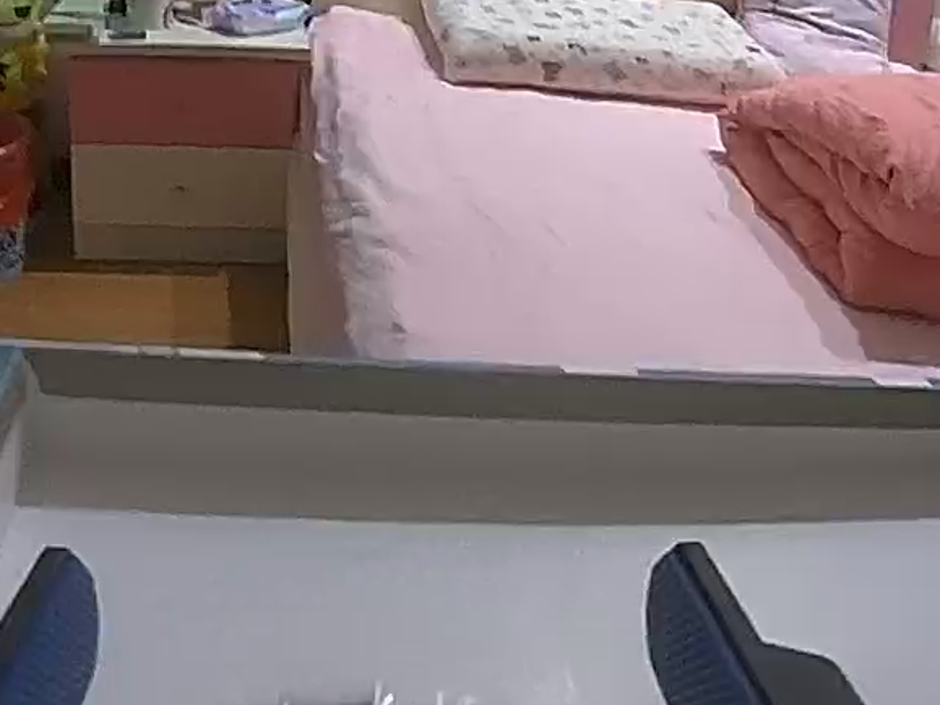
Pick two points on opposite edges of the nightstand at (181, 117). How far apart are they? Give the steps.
True size ~ 46.0 cm
Opposite edges: (179, 260), (184, 23)
Size in the image = sqrt((184 - 179)**2 + (260 - 23)**2) = 237 px
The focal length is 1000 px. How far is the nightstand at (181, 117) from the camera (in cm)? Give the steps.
Distance from the camera = focal length * true size / size in the image = 1000 * 46.0 / 237 = 194.1 cm
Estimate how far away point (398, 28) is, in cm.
193.5
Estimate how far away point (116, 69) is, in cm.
175.0
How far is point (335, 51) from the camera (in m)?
1.779
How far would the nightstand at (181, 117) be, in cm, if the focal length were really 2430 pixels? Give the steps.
Distance from the camera = focal length * true size / size in the image = 2430 * 46.0 / 237 = 471.6 cm
